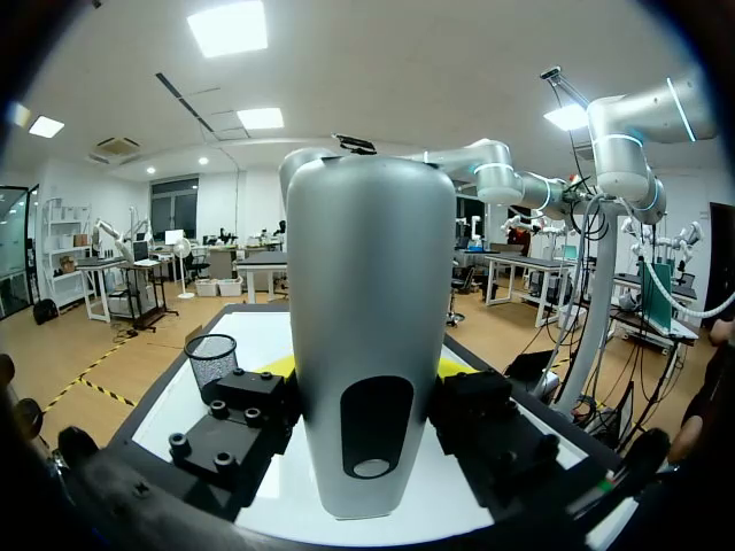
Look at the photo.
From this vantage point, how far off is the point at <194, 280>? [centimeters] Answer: about 412.9 centimeters
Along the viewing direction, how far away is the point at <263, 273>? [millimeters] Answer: about 3712 millimeters
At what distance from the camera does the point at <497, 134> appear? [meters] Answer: about 2.979 meters
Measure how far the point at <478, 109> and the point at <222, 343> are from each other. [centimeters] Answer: about 336.9 centimeters
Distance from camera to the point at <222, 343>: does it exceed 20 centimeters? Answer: yes
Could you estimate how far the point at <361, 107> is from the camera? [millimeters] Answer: about 2624 millimeters
